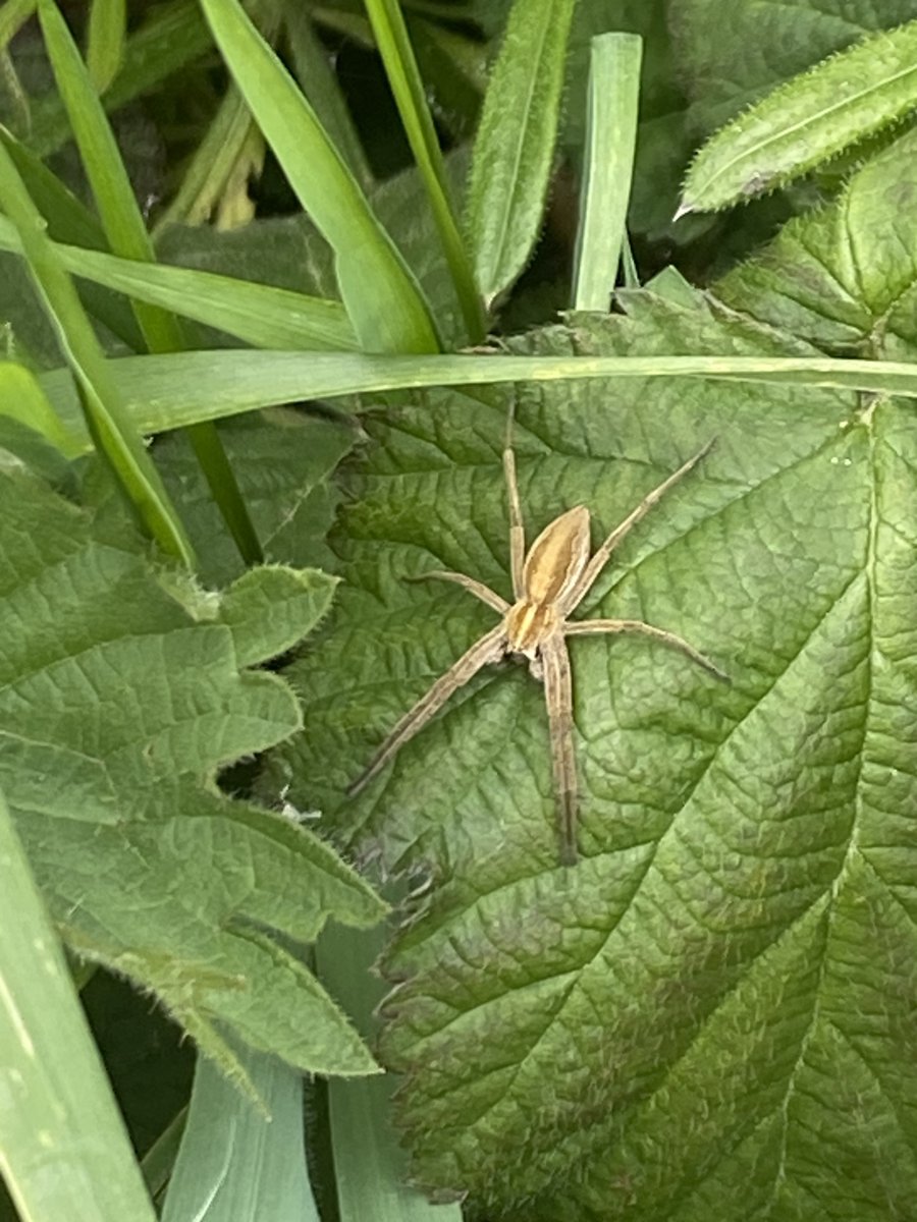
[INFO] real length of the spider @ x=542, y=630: 4.2 centimeters
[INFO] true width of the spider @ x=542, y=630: 2.7 centimeters
